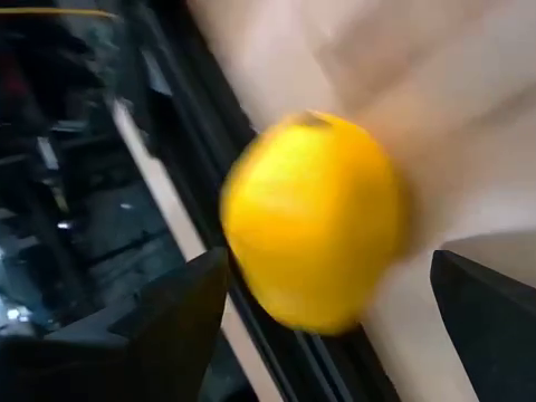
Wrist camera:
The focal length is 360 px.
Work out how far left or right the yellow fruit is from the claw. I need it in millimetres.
8 millimetres left.

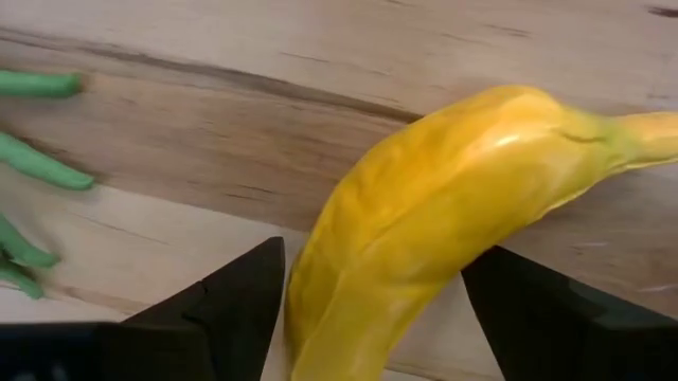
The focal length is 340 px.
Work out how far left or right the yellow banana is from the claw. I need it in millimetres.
18 millimetres right.

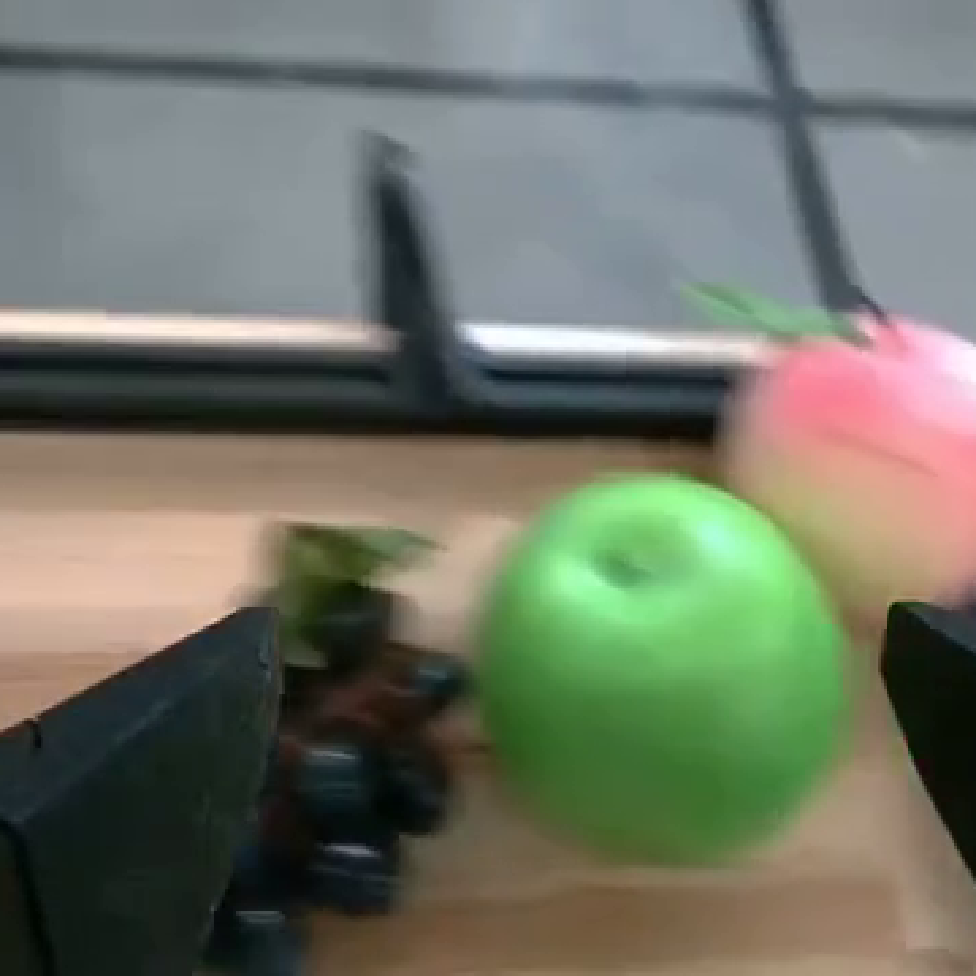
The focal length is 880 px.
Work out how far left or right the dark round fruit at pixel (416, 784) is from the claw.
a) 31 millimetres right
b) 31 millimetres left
b

